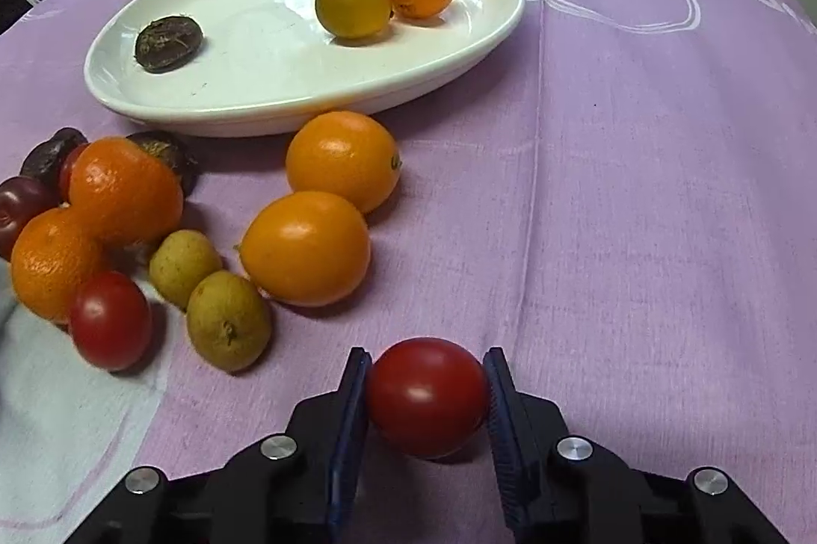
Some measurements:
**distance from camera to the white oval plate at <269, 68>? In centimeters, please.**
21.8

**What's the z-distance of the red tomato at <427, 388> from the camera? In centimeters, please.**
9.9

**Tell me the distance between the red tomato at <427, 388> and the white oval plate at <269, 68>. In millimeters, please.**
191

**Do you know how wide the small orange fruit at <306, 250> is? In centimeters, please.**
3.6

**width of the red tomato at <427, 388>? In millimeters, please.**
29

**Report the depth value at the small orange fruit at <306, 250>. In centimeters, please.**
12.3

